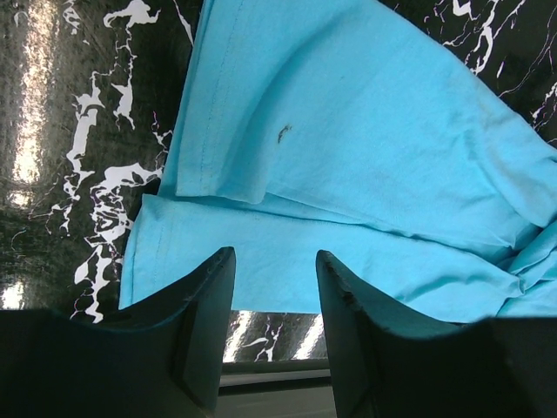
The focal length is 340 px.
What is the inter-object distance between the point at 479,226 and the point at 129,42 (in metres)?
0.313

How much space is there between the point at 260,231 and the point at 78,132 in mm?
117

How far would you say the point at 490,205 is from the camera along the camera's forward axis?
301 mm

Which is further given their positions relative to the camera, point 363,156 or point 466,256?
point 466,256

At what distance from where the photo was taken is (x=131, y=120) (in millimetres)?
169

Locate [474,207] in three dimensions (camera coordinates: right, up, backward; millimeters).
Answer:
(170, 4, -294)

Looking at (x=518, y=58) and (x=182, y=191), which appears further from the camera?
(x=518, y=58)

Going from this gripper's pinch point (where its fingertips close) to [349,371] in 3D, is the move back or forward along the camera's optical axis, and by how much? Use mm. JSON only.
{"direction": "back", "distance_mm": 61}

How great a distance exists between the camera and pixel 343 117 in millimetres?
206

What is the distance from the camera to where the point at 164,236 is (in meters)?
0.194

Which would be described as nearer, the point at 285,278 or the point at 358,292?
the point at 358,292

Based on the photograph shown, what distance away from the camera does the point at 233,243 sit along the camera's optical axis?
223mm

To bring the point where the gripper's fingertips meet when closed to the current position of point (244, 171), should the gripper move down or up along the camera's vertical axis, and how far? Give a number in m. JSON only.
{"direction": "up", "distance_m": 0.042}

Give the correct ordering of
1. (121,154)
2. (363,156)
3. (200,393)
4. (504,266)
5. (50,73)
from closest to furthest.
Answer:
(200,393) < (50,73) < (121,154) < (363,156) < (504,266)

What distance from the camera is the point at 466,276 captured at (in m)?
0.338

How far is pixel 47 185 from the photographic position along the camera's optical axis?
0.169 m

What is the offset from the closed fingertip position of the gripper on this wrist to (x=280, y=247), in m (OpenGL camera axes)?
(0.003, -0.006, -0.091)

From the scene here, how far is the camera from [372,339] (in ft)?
0.223

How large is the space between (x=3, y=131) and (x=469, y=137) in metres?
0.279

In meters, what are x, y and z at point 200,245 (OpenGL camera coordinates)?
(-0.049, -0.021, -0.212)

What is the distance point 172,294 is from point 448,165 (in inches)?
9.23

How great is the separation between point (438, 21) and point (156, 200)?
7.71 inches

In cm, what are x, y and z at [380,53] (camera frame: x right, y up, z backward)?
(5.8, 9.1, -19.3)

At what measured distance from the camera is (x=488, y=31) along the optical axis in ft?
0.718

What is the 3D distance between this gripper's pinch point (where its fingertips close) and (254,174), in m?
0.057

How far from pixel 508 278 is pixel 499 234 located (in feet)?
0.166

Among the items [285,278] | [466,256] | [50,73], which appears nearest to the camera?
[50,73]
